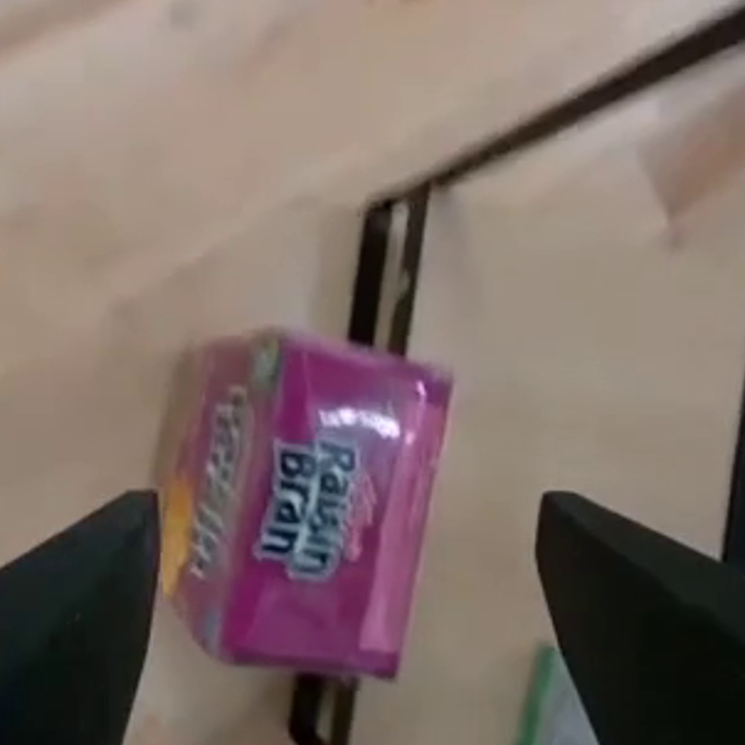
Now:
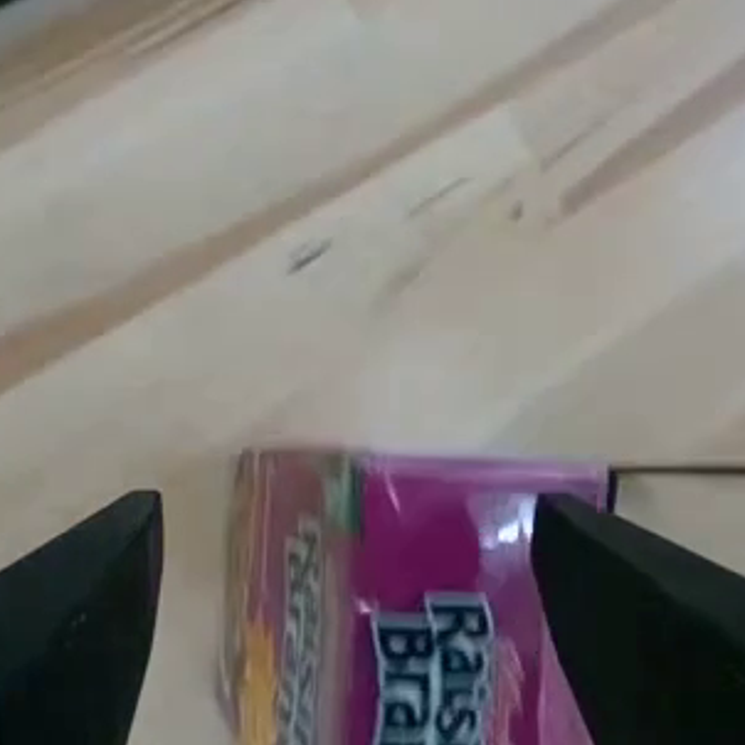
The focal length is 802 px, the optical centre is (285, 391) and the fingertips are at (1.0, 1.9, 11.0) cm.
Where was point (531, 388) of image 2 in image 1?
[375, 144]
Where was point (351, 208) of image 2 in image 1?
out of view
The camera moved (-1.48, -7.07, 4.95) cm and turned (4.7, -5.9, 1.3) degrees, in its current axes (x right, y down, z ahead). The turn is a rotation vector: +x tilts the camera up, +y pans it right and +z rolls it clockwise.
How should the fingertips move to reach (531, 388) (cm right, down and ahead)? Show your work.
Same point in image 1: (375, 144)
Lens distortion: small
Without the rotation = (375, 144) rotated by (-4.7, 5.9, -1.3) degrees = (452, 208)
Disparity in y = 208 − 388 = -180 px
Pixels from centre = 208 − 391 = -183 px
Depth = (focal length × move down − pixels from centre × move ahead) ÷ disparity = (802 × (-7.07) − (-183) × 4.95) ÷ (-180) = (-5670.14 − (-905.85)) ÷ (-180) = -4764.29 ÷ (-180) = 26.5 cm
Right of the camera = (x − centre x) × depth ÷ focal length = (531 − 285) × 26.5 ÷ 802 = 8.1 cm
Down from the camera = (y − centre y) × depth ÷ focal length = (388 − 391) × 26.5 ÷ 802 = -0.1 cm
From the fingertips = (right, down, depth) − fingertips = (8.1, -0.1, 26.5) − (1.0, 1.9, 11.0) = (7.1, -2.0, 15.5) cm
If I closed now, would that point be between the fingertips? no
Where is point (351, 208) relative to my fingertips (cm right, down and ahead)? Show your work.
Same point in image 1: out of view, so can't triangulate
Depth by eye ≈ 25.3 cm
Right of the camera = (x − centre x) × depth ÷ focal length = (351 − 285) × 25.3 ÷ 802 = 2.1 cm
Down from the camera = (y − centre y) × depth ÷ focal length = (208 − 391) × 25.3 ÷ 802 = -5.8 cm
From the fingertips = (right, down, depth) − fingertips = (2.1, -5.8, 25.3) − (1.0, 1.9, 11.0) = (1.1, -7.7, 14.3) cm
If I closed now, would that point be between the fingertips? no
